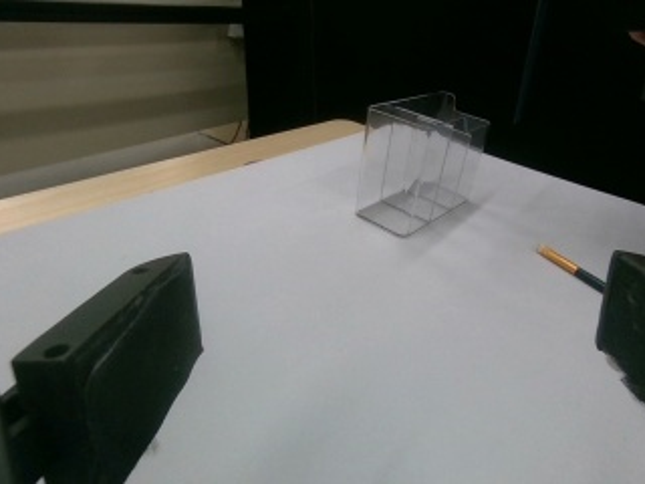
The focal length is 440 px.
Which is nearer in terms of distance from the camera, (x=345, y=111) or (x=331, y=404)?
(x=331, y=404)

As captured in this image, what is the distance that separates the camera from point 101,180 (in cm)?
46.6

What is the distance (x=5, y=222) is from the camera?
38.8cm

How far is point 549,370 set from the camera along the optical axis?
0.846ft

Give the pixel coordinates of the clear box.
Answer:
(420, 160)

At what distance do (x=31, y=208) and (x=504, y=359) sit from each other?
1.361ft

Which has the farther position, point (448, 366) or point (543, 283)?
point (543, 283)

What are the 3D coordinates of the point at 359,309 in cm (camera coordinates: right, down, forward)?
(2.6, 4.6, 29.5)

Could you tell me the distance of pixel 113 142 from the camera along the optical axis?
60.44 inches

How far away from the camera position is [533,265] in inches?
14.13

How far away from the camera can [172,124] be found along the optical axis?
167.1 centimetres

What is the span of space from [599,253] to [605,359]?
0.152 metres

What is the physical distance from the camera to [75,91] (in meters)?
1.381

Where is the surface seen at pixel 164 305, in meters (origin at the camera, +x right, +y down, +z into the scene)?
(-0.028, 0.011, 0.081)

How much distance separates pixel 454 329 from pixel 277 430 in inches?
5.28

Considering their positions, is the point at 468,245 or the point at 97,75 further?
the point at 97,75

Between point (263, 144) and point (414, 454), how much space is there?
0.472 meters

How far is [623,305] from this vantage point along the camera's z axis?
0.082 m
